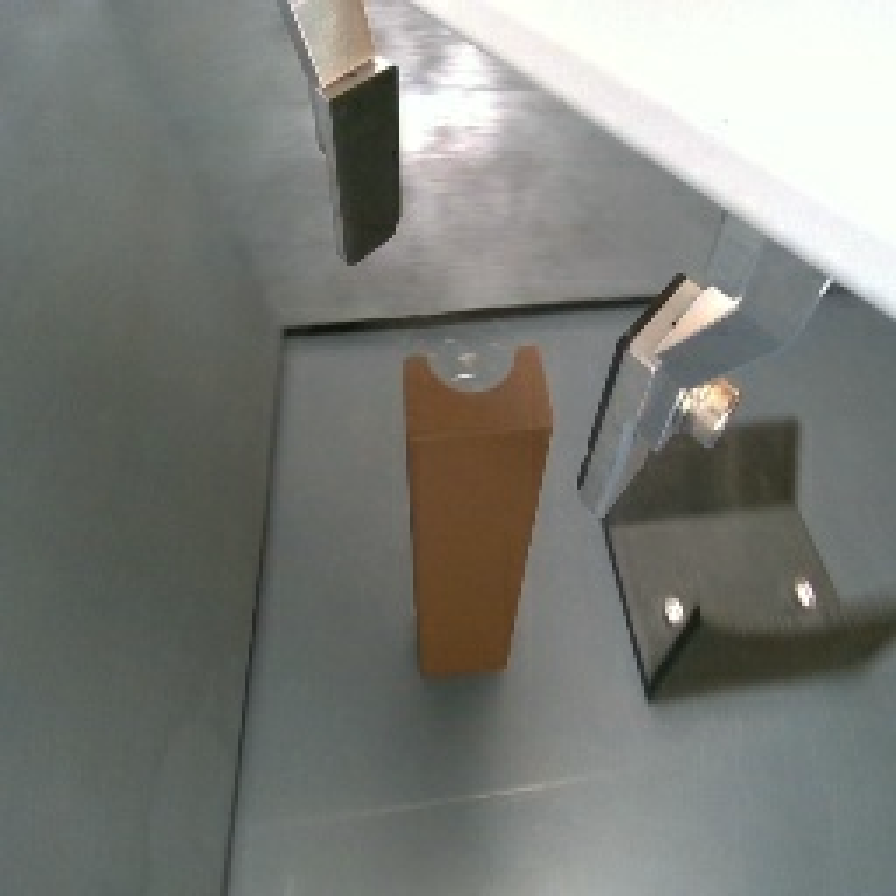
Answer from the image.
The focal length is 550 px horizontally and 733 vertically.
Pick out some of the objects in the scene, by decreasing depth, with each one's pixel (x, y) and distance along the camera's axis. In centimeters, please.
1. brown rectangular block: [474, 460]; 18.1 cm
2. metal bracket: [355, 96]; 12.4 cm

